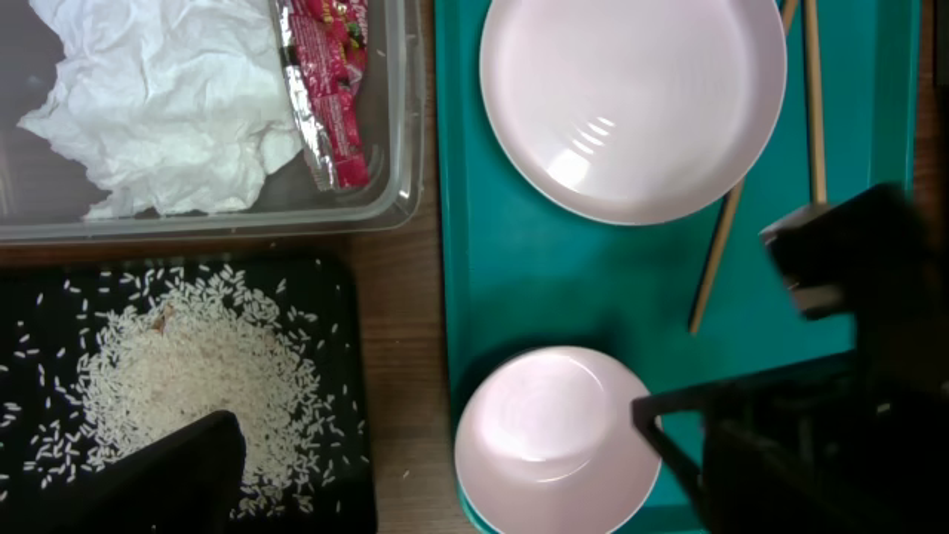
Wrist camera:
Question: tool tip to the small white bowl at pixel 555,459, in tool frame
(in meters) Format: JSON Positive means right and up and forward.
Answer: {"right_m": 0.053, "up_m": -0.181, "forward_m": 0.159}

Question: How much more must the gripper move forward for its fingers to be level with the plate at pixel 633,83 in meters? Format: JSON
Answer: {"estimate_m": 0.251}

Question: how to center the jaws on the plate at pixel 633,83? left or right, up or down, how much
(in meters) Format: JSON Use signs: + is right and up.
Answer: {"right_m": 0.099, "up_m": 0.044}

